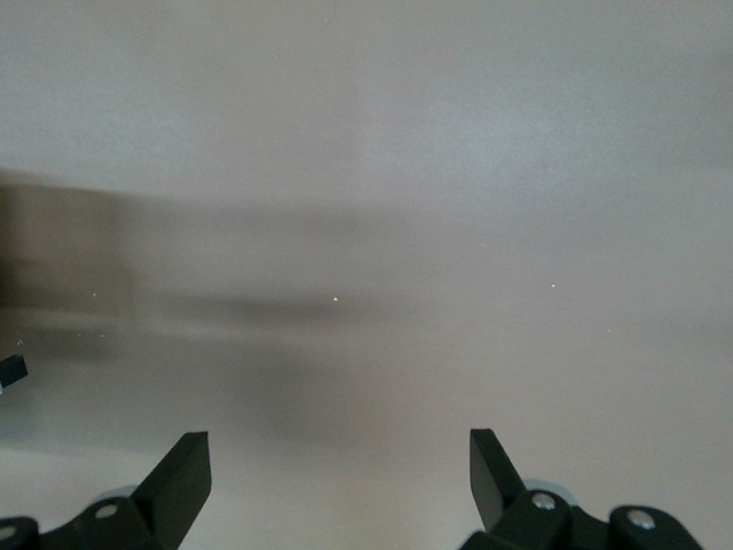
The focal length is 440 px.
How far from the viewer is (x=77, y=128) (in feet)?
1.687

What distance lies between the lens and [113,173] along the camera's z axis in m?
0.521

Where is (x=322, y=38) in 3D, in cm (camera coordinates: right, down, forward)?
(-4.9, -24.9, 46.0)

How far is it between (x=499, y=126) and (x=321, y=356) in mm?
331

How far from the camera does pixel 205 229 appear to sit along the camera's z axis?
1.717ft

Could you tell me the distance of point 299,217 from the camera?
0.506 m

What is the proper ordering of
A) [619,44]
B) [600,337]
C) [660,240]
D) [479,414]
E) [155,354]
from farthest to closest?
1. [155,354]
2. [479,414]
3. [600,337]
4. [660,240]
5. [619,44]

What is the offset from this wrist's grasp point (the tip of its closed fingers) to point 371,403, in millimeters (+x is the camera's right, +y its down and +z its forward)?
(14, 98, 385)

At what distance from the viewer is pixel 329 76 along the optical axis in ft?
1.534

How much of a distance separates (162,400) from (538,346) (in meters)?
0.483

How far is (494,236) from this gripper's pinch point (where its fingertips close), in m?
0.368

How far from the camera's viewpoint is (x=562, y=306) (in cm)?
49.3

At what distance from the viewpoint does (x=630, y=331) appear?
0.490m

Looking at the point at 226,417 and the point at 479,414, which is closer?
the point at 479,414

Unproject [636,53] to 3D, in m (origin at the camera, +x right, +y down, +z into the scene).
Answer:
(0.261, -0.218, 0.429)

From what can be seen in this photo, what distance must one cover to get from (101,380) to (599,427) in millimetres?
637

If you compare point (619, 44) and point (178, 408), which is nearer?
point (619, 44)

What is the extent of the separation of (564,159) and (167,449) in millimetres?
614

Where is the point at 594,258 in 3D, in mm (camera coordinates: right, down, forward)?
(244, -20, 477)

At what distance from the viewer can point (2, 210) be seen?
55.0 cm

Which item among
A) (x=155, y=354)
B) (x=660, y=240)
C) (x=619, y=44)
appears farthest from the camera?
(x=155, y=354)

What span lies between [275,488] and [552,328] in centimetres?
41.6

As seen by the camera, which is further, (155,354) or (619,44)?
(155,354)

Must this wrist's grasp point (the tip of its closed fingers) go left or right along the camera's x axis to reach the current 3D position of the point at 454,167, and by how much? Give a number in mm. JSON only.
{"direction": "right", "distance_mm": 101}

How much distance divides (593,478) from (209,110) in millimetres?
626

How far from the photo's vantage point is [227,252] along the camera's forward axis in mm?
526

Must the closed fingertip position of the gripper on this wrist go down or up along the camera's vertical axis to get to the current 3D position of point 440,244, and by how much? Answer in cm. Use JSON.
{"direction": "up", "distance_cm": 9.6}
